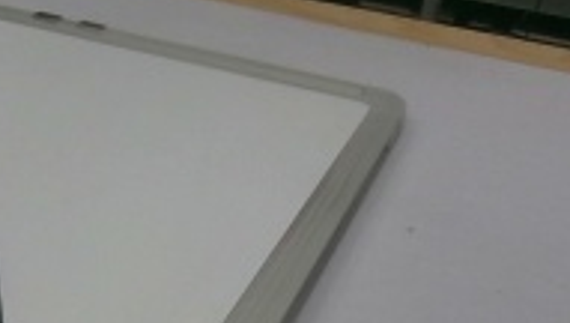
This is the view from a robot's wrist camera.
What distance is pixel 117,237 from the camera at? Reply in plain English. Seen from the camera, pixel 117,237 lies at a depth of 9.5 in.
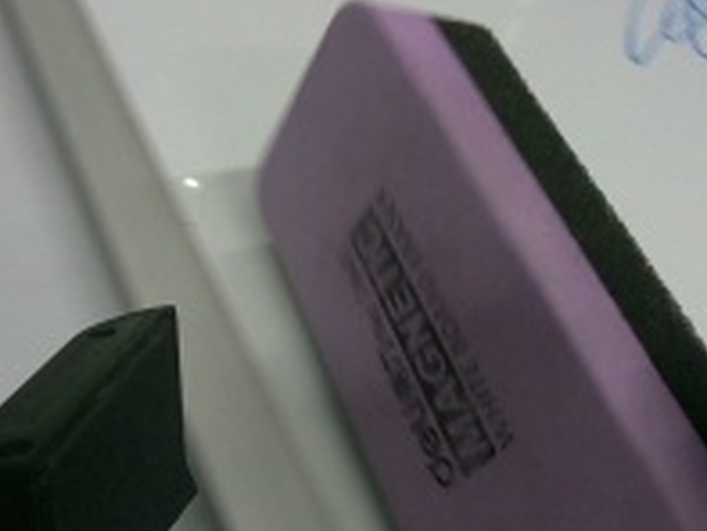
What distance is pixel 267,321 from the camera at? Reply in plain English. Seen from the camera, pixel 267,321 lies at a depth of 6.4 in.
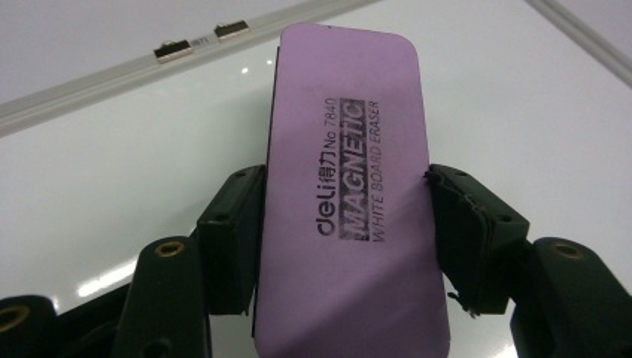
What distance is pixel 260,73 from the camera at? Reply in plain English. Seen from the camera, pixel 260,73 lies at a depth of 6.8 in.
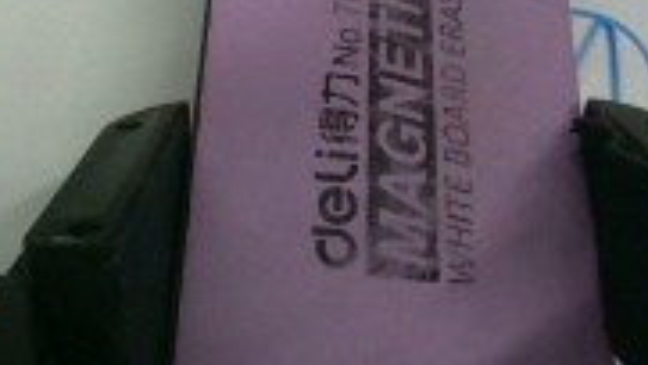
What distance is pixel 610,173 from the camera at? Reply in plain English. Seen from the camera, pixel 610,173 lies at a depth of 3.4 in.
